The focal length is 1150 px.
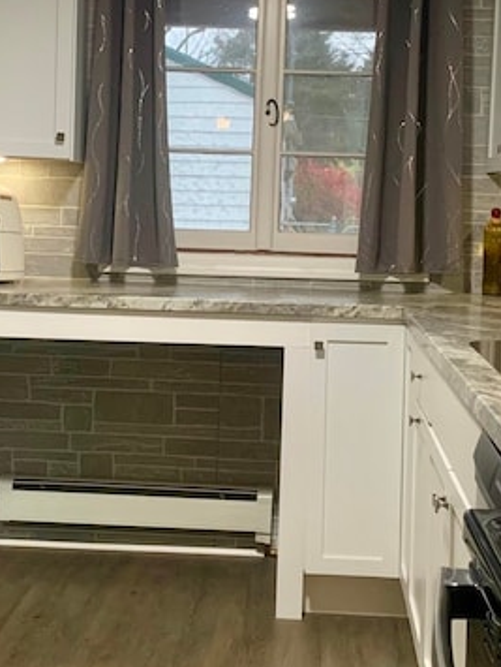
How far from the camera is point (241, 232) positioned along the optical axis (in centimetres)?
429

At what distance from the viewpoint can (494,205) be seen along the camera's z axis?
13.8 ft

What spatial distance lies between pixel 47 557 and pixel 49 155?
1400 millimetres

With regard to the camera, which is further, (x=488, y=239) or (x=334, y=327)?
(x=488, y=239)

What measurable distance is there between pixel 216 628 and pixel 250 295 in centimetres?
104

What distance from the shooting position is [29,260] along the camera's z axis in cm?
432

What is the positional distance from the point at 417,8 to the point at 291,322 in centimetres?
128

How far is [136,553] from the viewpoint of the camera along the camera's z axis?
4.11 metres

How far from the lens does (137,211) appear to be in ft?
13.4

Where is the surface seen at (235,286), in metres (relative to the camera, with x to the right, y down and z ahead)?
(-0.06, -0.18, 4.24)

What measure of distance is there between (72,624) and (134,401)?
1038 millimetres

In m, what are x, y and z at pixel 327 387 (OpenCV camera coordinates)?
(0.23, 0.16, 3.48)

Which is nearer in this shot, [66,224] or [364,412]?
[364,412]

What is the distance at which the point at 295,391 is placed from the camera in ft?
11.4

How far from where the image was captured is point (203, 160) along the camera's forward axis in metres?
4.26

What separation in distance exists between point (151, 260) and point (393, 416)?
3.68 ft

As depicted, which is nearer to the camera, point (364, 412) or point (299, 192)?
point (364, 412)

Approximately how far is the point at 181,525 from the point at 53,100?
5.07 feet

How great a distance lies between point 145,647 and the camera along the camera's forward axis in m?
3.26

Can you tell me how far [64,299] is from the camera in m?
3.56

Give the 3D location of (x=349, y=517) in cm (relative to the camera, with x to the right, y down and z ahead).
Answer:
(30, 55, 349)
